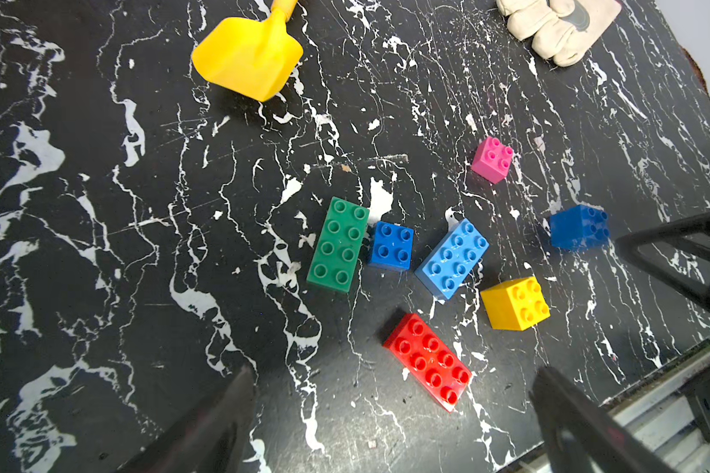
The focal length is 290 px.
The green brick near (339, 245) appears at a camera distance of 21.5 cm.
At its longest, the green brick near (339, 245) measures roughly 6.3 cm.
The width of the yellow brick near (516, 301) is 4.8 cm.
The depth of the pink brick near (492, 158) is 28.3 cm.
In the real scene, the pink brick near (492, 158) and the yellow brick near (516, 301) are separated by 13.0 cm, point to point.
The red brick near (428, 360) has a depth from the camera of 21.2 cm.
